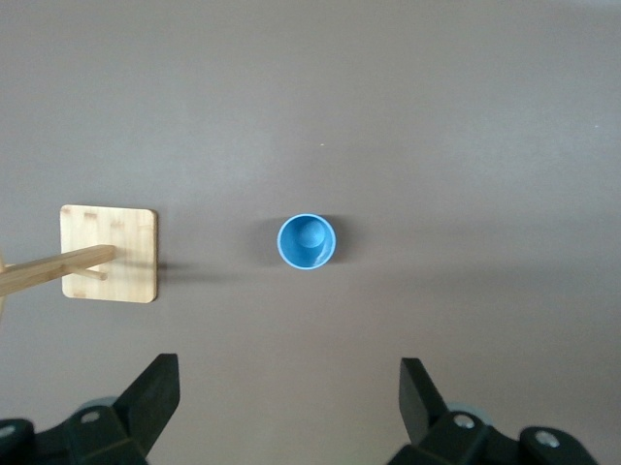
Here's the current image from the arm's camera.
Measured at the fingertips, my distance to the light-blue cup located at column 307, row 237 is 446 millimetres.
